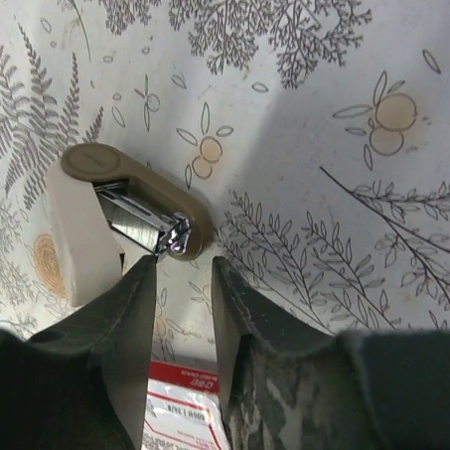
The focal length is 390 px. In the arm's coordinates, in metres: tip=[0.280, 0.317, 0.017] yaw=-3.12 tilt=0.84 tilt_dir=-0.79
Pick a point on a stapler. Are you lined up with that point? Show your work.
Stapler: at (118, 214)
Spot straight below the gripper: (191, 260)
Offset right in the picture ~ -0.024 m
Offset up in the picture ~ 0.019 m
Picture right, in the arm's axes = (cos(yaw), sin(yaw)) = (cos(-3.12), sin(-3.12)) = (-1.000, -0.022)
Picture up, in the arm's axes = (-sin(yaw), cos(yaw)) = (0.022, -1.000)
Move = offset right * picture right + offset up * picture up = -0.024 * (-1.000, -0.022) + 0.019 * (0.022, -1.000) = (0.024, -0.018) m
New position = tip + move = (0.280, 0.317) + (0.024, -0.018) = (0.304, 0.299) m
Distance to move = sqrt(0.024**2 + (-0.018)**2) = 0.030 m
Lined up (within 0.02 m)? 0.030 >= 0.02, so no
